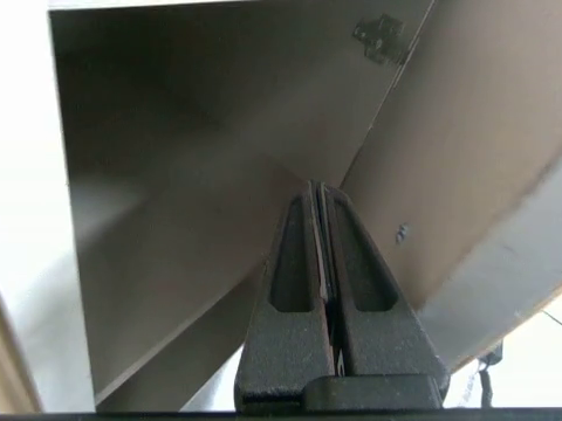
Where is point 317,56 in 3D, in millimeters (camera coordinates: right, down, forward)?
(43, -180, 445)

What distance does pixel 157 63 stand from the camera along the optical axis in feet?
1.940

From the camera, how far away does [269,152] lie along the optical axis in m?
0.546

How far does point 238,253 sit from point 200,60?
0.992 feet

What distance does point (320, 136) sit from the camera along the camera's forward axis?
48.8 centimetres

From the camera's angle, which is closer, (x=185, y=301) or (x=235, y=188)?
(x=185, y=301)

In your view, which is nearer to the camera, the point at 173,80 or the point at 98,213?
the point at 98,213

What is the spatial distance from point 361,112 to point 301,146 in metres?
0.098

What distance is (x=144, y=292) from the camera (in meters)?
0.341

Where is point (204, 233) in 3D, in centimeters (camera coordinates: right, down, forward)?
(-8.3, 2.5, 41.3)

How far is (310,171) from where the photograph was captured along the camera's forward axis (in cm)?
51.8

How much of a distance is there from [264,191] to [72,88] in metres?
0.309

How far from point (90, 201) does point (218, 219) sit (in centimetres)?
13.3

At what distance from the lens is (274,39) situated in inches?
18.33

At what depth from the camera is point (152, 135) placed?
0.512m

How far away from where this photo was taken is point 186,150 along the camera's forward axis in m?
0.508

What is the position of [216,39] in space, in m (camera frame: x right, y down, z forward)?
(-0.088, -0.232, 0.515)

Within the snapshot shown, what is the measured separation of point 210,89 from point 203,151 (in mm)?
105

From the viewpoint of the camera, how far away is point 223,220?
436 mm

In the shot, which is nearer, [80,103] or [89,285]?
[89,285]

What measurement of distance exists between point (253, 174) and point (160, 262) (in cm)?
19.1
